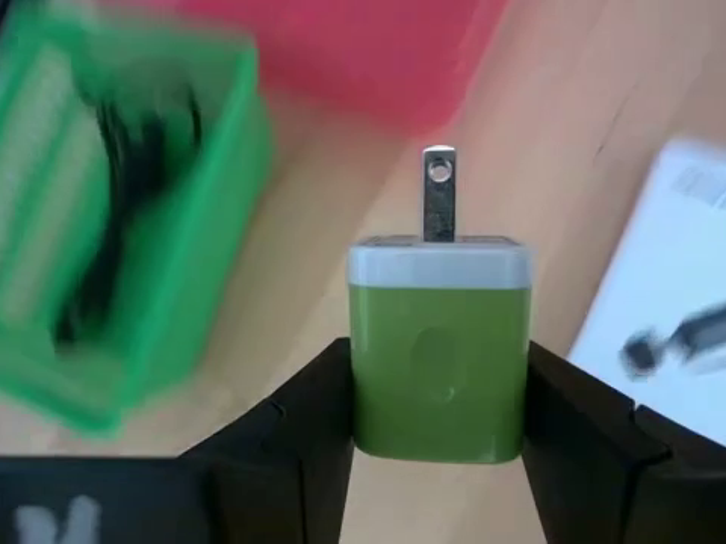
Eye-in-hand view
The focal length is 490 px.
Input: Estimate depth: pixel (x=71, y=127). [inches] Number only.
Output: 9
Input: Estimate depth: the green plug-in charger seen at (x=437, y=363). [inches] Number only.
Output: 3
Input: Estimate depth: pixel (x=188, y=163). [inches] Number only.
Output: 9
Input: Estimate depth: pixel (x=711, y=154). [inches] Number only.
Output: 7
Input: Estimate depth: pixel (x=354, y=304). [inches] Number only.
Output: 3
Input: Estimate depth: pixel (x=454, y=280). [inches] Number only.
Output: 3
